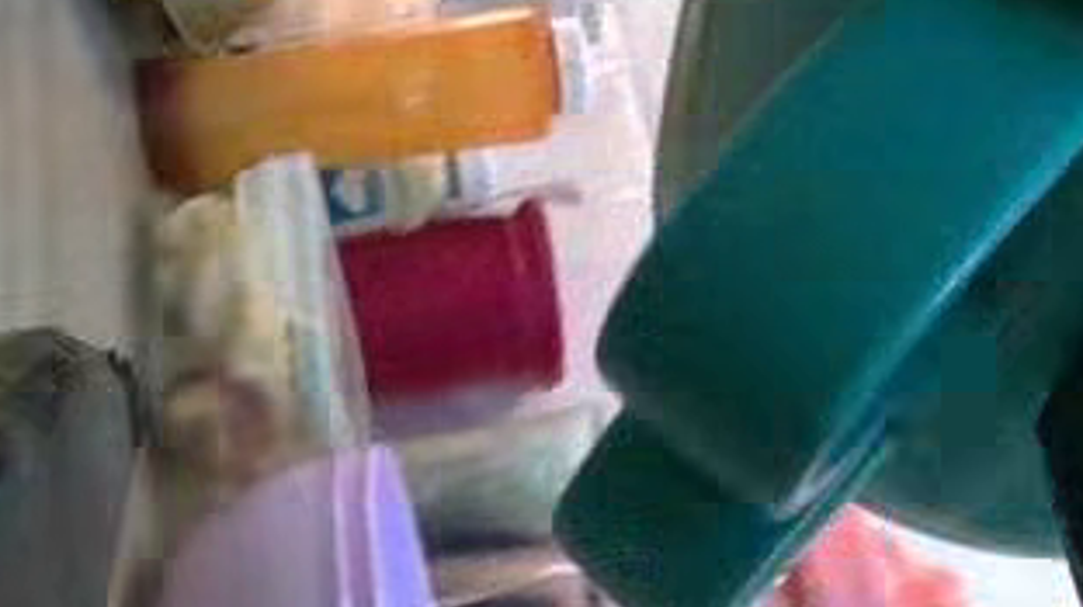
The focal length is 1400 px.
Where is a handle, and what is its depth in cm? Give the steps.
Pixel: (775, 310)
Edges: (689, 195), (914, 351)
Apparent size = sqrt((914 - 689)**2 + (351 - 195)**2) = 274 px
Real size ~ 1.5 cm
Depth = focal length * real size / apparent size = 1400 * 1.5 / 274 = 7.7 cm
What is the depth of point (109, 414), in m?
0.095
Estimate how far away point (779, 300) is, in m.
0.078
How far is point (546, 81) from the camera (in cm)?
52.2
